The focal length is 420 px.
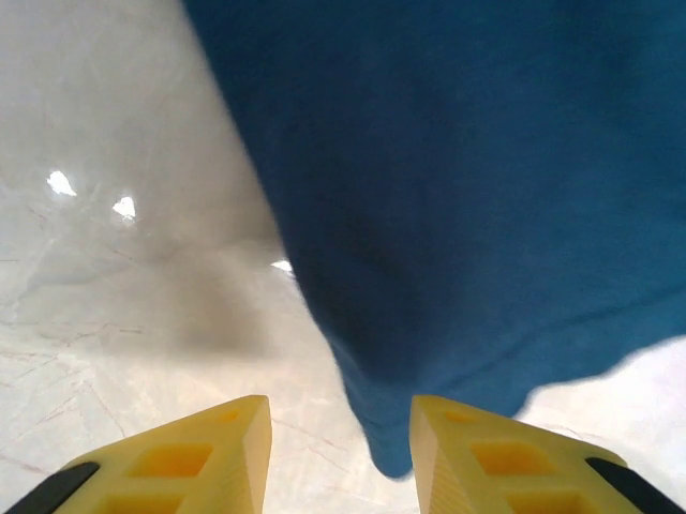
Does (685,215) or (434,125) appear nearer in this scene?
(434,125)

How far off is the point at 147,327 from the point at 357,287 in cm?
4.9

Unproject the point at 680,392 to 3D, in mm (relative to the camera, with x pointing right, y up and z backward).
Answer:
(125, -49, -152)

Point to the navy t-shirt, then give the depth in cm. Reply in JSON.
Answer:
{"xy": [482, 193], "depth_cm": 9.3}

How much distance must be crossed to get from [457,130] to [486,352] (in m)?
0.062

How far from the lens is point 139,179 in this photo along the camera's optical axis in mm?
80

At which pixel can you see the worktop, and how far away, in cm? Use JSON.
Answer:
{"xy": [97, 321], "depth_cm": 9.3}

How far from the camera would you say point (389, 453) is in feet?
0.427

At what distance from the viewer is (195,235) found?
0.087m

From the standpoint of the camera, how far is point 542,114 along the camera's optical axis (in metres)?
0.088

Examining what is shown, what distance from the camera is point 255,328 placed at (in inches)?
4.02

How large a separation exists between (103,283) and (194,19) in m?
0.056

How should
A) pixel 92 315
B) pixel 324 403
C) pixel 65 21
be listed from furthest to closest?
pixel 324 403 → pixel 92 315 → pixel 65 21

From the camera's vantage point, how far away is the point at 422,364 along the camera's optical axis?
10.9cm

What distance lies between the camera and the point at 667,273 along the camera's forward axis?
0.381 feet

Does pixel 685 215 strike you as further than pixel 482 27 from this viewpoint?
Yes

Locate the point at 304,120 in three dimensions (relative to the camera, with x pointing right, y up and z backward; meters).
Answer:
(-0.006, 0.026, -0.079)

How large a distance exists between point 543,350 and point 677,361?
6.2 cm

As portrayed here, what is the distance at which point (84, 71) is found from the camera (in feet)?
0.228
